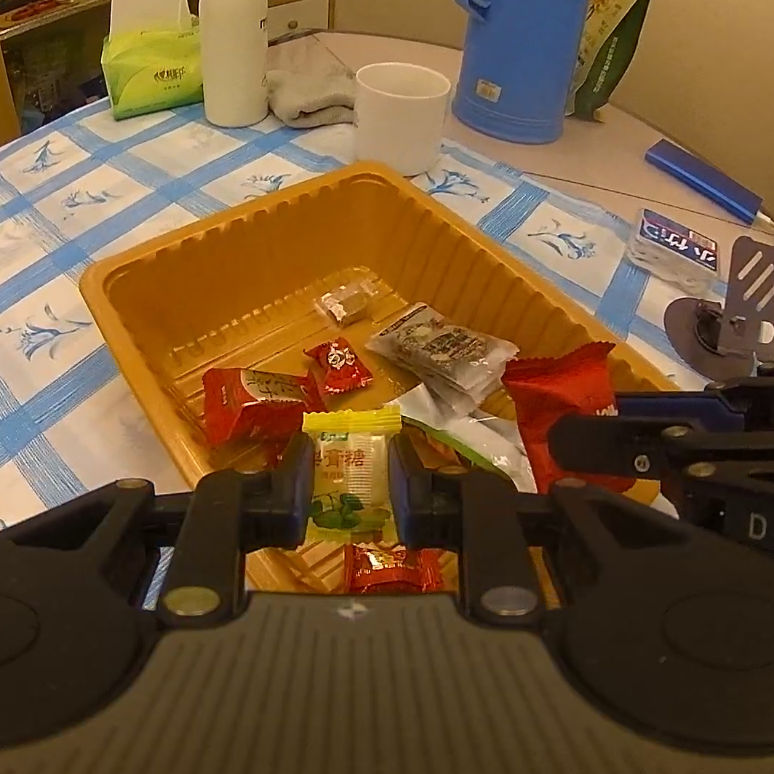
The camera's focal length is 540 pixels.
1. Suppose something hits the red packet at pixel <246, 403> on the side opposite the white cup. Does the red packet at pixel <246, 403> move left or right in the image?
right
2. Shifting the red packet at pixel <246, 403> which way, right or left in the camera view, would widen the horizontal gap between it and the white cup?
left
3. Which side of centre would the orange bin at pixel <225, 291> appear on in a copy of this photo wrongly mirrored left-to-right once, right or left?
right
4. Towing the white cup and the red packet at pixel <246, 403> away from the lens together, is the white cup the trailing one?
no
